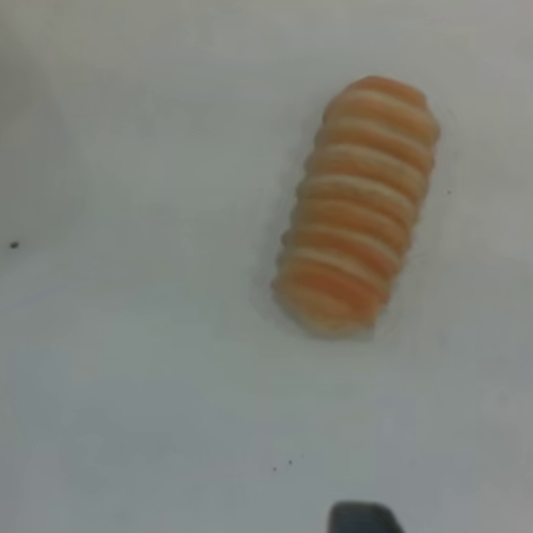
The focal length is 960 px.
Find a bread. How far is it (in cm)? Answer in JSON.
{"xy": [361, 207], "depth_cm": 48.2}
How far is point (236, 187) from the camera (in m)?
0.54
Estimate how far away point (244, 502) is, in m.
0.47
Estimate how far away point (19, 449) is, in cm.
49.3
